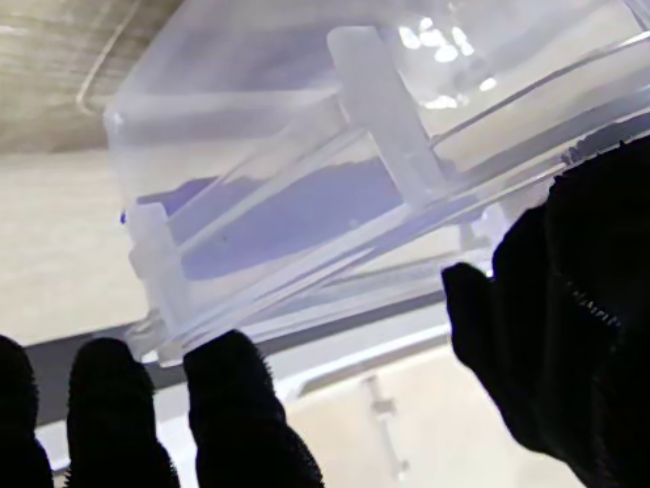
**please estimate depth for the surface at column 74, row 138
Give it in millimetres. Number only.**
195

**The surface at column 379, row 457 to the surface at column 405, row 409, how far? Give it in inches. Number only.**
2.6

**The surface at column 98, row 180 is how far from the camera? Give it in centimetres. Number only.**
23.5

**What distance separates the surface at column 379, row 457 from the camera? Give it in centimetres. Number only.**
75.4

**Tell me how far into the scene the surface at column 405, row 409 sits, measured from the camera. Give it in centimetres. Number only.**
80.1

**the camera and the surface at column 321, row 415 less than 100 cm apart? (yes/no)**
Yes

